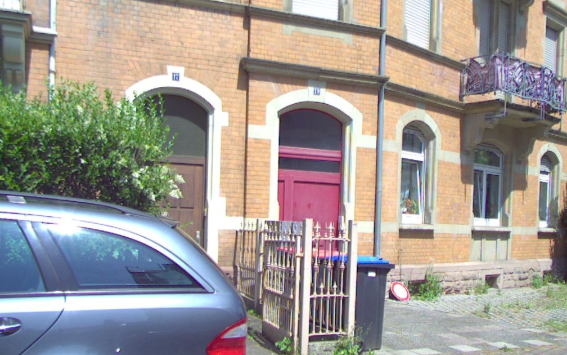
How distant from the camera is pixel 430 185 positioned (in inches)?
466

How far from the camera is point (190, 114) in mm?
9311

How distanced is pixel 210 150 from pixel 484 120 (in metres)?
6.34

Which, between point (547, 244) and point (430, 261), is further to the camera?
point (547, 244)

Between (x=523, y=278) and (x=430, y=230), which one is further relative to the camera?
(x=523, y=278)

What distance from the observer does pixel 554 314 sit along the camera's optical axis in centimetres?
961

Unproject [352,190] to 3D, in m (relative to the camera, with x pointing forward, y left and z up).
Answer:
(10.14, -1.23, -0.23)

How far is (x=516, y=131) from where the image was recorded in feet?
46.4

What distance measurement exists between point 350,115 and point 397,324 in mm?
3800

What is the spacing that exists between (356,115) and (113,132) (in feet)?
19.9

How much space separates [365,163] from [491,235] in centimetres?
486

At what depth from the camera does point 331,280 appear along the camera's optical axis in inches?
232

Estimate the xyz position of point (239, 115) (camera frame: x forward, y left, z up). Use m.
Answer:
(9.42, 0.73, 0.99)

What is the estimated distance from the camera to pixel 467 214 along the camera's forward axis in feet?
41.4

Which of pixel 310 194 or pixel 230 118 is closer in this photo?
pixel 230 118

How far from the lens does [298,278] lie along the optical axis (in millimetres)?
7117

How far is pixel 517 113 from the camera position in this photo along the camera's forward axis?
504 inches

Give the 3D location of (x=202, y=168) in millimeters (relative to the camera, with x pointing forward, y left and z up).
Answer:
(9331, 1352, 145)

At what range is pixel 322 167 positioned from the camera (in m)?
11.0

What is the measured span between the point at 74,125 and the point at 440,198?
884 centimetres

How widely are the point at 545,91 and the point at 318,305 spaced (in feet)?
29.3

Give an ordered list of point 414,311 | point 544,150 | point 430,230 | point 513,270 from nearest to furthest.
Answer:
1. point 414,311
2. point 430,230
3. point 513,270
4. point 544,150

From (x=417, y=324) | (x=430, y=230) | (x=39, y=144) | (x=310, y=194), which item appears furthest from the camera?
(x=430, y=230)
